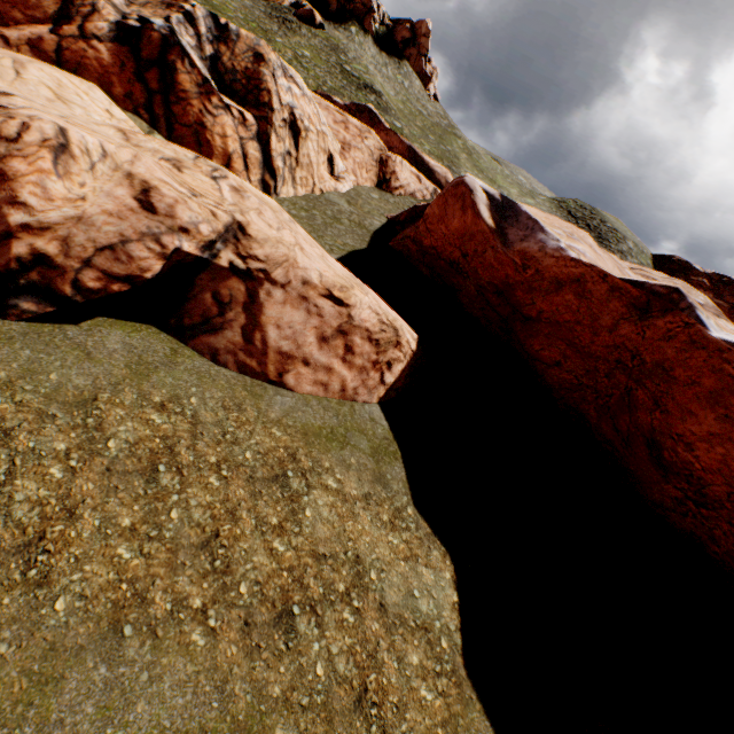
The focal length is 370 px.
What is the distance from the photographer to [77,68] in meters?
15.2

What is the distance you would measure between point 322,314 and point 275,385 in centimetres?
282

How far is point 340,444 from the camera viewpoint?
11.0 meters

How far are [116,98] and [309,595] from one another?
68.1ft

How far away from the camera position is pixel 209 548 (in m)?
7.75

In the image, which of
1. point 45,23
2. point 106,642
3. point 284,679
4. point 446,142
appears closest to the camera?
point 106,642

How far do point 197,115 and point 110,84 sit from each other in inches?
134

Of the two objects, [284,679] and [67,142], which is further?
[67,142]

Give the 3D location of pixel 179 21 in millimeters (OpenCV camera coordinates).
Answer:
(-8726, -16091, 17078)

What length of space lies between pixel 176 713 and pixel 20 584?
3370mm

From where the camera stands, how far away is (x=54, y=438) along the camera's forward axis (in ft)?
25.4

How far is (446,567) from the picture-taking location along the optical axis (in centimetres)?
974

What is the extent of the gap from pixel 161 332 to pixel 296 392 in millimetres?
4323

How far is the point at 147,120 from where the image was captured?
16438 millimetres

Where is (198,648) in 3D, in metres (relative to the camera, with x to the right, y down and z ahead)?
(-3.03, 5.07, 6.61)

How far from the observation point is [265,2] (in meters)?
50.8

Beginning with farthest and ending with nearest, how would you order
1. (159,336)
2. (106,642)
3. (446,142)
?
(446,142) → (159,336) → (106,642)

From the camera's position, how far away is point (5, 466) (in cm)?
705

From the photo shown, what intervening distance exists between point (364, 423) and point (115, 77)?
18.3 meters

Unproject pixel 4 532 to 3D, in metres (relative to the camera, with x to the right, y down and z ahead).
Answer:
(-6.39, 2.92, 6.46)

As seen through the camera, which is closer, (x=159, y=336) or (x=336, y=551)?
(x=336, y=551)

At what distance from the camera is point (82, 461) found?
7.71 metres

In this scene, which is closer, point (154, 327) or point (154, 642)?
point (154, 642)
